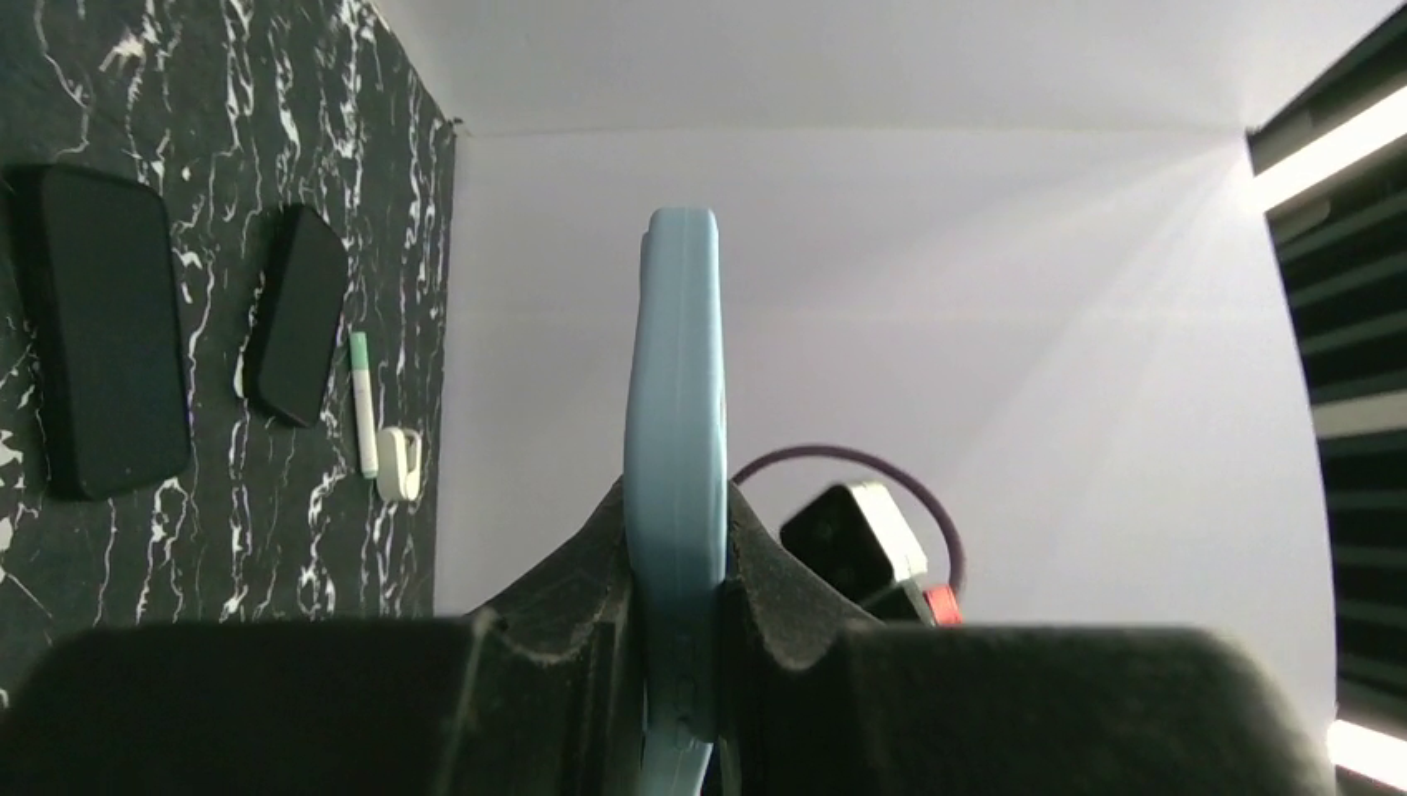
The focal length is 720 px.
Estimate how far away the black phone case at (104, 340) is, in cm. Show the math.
Real size ~ 14.9 cm
Edges: (81, 169), (126, 490)
Apparent size = sqrt((126 - 81)**2 + (490 - 169)**2) = 324 px
Distance from the camera = focal length * real size / apparent size = 720 * 14.9 / 324 = 33.1 cm
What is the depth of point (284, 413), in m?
0.480
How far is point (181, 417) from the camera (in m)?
0.382
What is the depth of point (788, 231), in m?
0.854
